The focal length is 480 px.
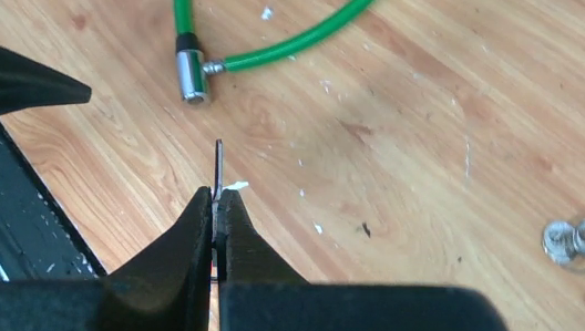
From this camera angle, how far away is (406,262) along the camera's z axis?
307 millimetres

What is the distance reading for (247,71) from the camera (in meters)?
0.354

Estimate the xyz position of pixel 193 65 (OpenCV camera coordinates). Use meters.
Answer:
(-0.073, -0.073, 0.340)

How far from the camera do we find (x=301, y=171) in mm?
331

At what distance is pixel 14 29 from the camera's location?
416mm

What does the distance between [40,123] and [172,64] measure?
5.15 inches

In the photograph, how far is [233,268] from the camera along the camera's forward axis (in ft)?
0.280

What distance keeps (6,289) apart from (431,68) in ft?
1.055

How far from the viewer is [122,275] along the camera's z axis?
82 mm

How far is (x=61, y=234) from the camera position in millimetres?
364

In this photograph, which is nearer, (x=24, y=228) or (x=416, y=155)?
(x=416, y=155)

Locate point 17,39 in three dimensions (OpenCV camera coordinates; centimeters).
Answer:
(-25.7, -11.8, 41.2)

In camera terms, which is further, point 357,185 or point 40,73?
point 357,185

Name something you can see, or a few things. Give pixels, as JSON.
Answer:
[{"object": "key", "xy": [217, 166]}]

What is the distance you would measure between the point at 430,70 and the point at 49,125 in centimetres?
30.6

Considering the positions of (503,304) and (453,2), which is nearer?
(503,304)

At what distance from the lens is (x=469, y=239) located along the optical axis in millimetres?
301

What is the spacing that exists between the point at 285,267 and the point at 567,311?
25.7 centimetres
